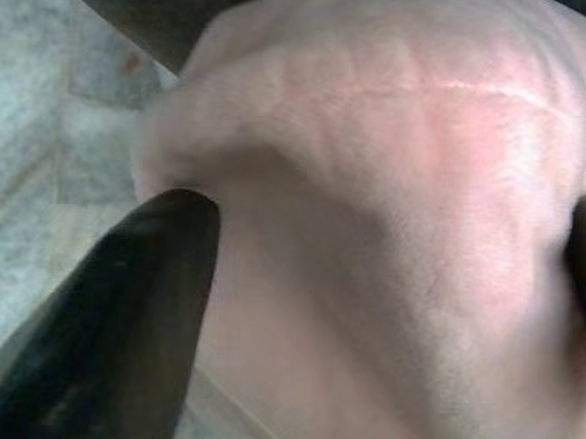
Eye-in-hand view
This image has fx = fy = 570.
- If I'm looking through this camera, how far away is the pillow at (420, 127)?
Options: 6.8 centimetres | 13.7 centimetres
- 6.8 centimetres
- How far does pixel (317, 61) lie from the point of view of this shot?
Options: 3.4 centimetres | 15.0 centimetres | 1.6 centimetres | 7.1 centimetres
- 7.1 centimetres
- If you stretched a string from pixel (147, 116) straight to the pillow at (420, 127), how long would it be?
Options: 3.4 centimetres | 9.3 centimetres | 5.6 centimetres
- 5.6 centimetres
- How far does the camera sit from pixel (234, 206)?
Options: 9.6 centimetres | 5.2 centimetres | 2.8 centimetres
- 9.6 centimetres
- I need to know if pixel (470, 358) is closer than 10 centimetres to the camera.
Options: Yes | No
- Yes
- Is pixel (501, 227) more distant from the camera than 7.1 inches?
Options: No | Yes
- No
